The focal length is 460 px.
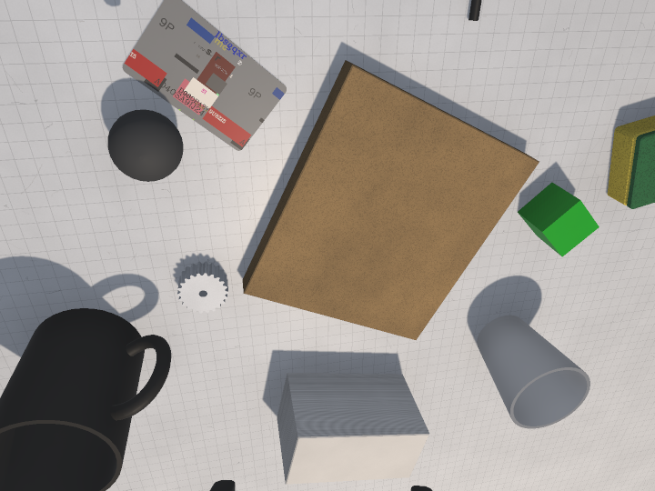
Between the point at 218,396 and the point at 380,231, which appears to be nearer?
the point at 380,231

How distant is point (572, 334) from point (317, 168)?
1.127ft

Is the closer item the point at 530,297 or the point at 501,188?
the point at 501,188

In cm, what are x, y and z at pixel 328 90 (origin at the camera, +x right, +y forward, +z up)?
(0.1, 30.8, 10.3)

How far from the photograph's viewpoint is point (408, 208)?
342mm

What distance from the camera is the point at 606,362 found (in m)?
0.517

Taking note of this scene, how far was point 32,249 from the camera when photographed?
322mm

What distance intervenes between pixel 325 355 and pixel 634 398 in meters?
0.409

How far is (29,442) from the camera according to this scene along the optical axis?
0.326 meters

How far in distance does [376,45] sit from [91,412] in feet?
0.956

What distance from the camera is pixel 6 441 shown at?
31.0 cm

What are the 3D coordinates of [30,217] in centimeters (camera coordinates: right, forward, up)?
(-19.9, 31.1, 1.9)

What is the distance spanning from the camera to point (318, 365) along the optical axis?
43.3 cm

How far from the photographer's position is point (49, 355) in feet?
1.014

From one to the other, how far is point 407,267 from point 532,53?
177mm

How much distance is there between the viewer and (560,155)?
0.369 meters

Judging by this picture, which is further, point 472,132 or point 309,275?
point 309,275
